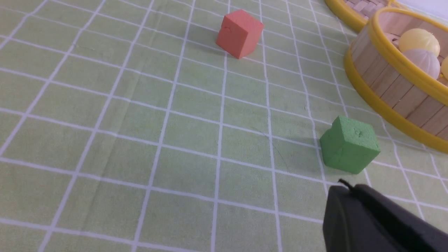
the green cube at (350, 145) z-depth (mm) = 269
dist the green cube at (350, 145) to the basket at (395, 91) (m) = 0.135
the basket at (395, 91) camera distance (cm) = 35.7
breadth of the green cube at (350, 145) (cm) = 5.2
